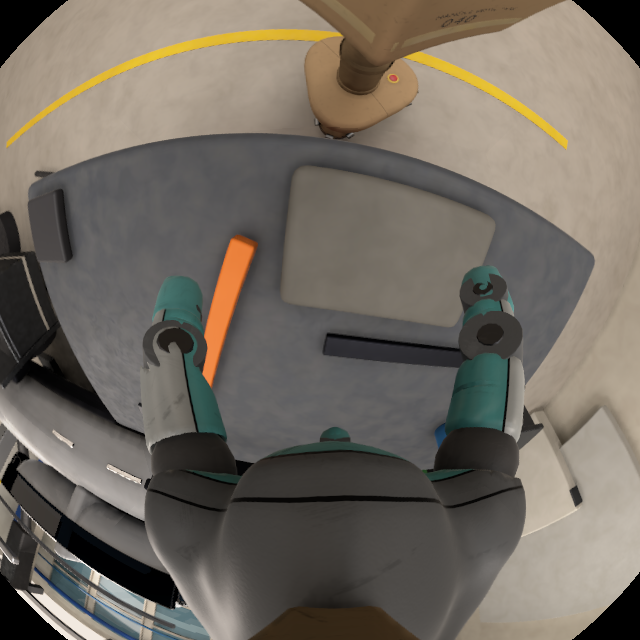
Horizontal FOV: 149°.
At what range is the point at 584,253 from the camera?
0.239m

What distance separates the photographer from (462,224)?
0.221 meters

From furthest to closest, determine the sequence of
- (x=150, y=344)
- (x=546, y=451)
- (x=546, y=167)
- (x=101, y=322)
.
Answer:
(x=546, y=451), (x=546, y=167), (x=101, y=322), (x=150, y=344)

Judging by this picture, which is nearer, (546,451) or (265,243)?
(265,243)

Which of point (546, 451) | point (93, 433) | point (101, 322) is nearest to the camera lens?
point (101, 322)

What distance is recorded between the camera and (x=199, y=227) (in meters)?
0.257

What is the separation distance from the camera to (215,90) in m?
0.796

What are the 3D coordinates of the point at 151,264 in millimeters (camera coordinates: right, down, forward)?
(-236, -78, 282)

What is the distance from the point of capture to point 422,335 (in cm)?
33.8

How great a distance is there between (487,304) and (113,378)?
68.4 centimetres

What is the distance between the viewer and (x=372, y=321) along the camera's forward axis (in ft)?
1.073

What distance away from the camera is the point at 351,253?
0.811ft

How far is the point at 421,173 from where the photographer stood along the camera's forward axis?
0.219m

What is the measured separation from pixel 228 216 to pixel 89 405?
2194 mm

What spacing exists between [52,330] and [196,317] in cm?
277.2

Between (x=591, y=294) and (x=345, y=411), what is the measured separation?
281.2 cm

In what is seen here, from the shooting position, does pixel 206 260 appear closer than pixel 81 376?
Yes

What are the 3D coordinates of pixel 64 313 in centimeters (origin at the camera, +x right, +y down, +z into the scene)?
(-56.9, -1.4, 33.4)

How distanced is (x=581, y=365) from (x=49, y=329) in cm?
594.3

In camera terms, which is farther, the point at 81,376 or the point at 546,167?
the point at 81,376

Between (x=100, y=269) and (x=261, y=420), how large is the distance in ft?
1.376

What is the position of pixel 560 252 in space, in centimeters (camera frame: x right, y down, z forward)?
(38.2, -10.7, 24.6)

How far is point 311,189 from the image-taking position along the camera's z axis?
0.211 meters
